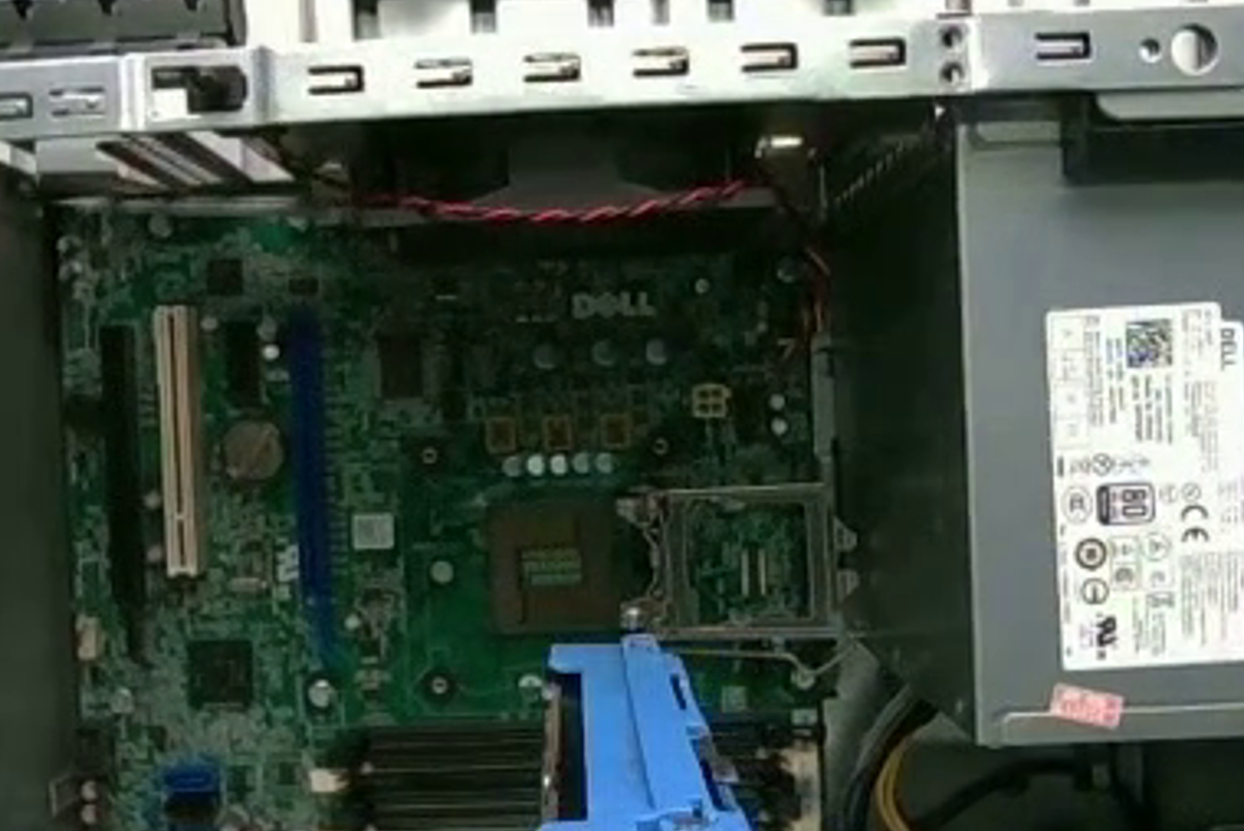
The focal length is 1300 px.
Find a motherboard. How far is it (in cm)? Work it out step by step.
Location: (382, 468)
Endpoints: (76, 575), (834, 545)
Apparent size = sqrt((834 - 76)^2 + (575 - 545)^2) = 759 px
Physical size ≈ 24.5 cm
Depth = focal length * physical size / apparent size = 1300 * 24.5 / 759 = 42.0 cm
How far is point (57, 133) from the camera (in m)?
0.265
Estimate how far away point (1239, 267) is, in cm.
27.6
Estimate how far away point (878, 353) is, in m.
0.360
